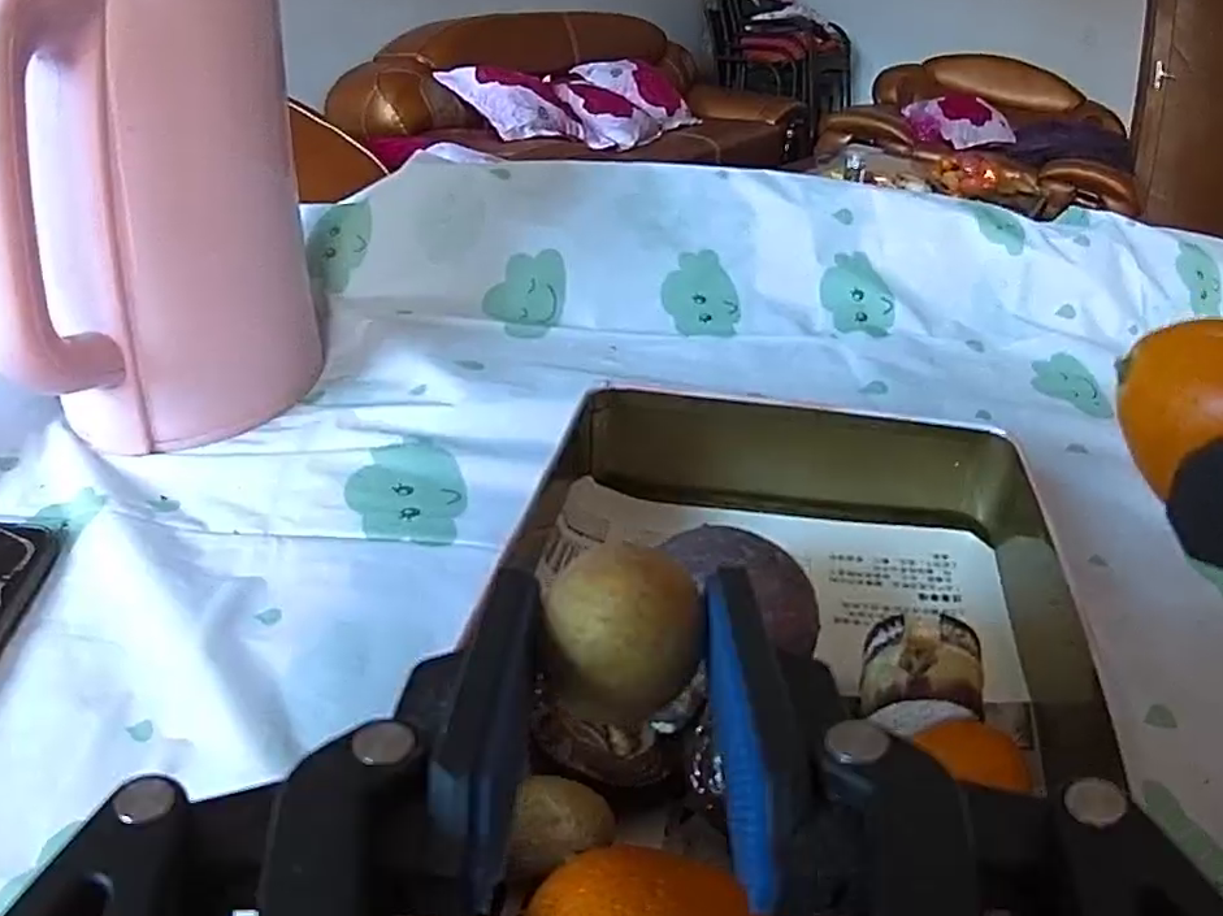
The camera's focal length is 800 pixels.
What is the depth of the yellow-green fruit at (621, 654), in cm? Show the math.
Real size ≈ 2.6 cm
Endpoints: (620, 723), (624, 543)
Apparent size = √((624 − 620)² + (723 − 543)²) = 180 px
Distance = focal length × real size ÷ apparent size = 800 × 2.6 ÷ 180 = 11.6 cm
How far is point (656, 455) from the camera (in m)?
0.285
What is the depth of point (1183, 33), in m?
3.149
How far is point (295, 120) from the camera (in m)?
1.203
